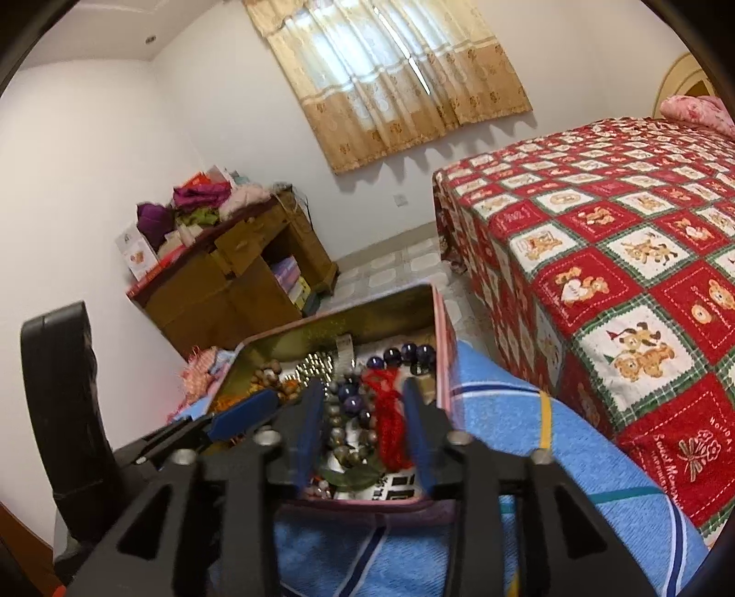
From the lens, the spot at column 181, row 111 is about 146.3 cm away.
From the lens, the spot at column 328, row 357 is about 24.8 cm away.
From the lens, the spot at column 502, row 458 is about 7.0 cm away.
